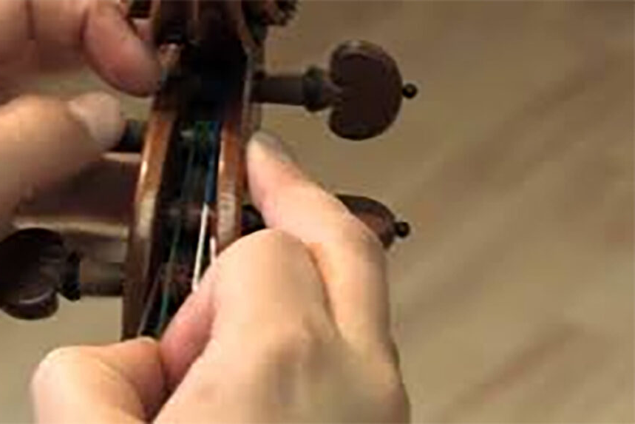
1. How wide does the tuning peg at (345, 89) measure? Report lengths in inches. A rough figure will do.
1
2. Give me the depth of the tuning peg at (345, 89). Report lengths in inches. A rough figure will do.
27
